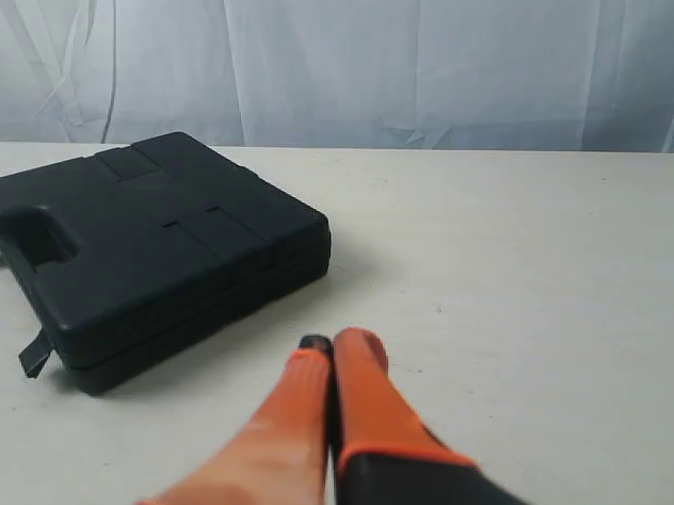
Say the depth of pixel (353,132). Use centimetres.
72 centimetres
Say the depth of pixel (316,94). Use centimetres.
69 centimetres
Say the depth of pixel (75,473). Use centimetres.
28 centimetres
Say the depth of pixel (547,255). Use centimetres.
45 centimetres
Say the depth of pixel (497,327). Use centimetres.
37 centimetres
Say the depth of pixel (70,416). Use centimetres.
31 centimetres
